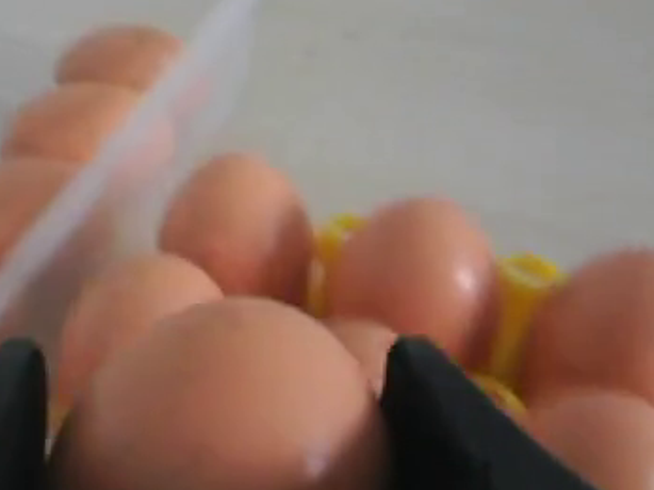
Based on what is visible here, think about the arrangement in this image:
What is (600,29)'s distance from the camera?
18.31 inches

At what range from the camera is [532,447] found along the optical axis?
95 millimetres

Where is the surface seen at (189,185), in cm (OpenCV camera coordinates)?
(-3.7, -1.6, 24.5)

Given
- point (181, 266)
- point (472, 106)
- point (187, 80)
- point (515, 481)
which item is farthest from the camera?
point (472, 106)

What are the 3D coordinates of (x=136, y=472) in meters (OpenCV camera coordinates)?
(-0.019, 0.022, 0.092)

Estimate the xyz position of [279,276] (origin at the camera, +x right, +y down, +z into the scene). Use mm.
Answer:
(-12, 8, 239)

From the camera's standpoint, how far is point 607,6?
48.6cm

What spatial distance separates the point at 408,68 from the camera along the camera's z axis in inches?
16.79

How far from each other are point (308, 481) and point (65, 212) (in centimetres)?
16.9

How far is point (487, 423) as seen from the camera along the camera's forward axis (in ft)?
0.323

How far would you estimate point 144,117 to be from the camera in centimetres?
27.4

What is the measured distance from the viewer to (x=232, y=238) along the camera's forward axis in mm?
234

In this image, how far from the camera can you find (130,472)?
92mm

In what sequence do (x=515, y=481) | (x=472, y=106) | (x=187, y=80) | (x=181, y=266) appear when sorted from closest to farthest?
(x=515, y=481)
(x=181, y=266)
(x=187, y=80)
(x=472, y=106)

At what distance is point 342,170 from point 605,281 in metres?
0.158

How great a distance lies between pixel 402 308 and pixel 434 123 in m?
0.187

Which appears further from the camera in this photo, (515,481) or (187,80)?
(187,80)

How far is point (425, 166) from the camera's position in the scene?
367mm

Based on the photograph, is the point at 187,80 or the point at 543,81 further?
the point at 543,81

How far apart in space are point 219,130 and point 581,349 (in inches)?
7.97

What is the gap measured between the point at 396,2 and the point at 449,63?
6.5cm

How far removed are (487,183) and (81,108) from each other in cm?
15.5

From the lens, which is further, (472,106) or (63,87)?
(472,106)
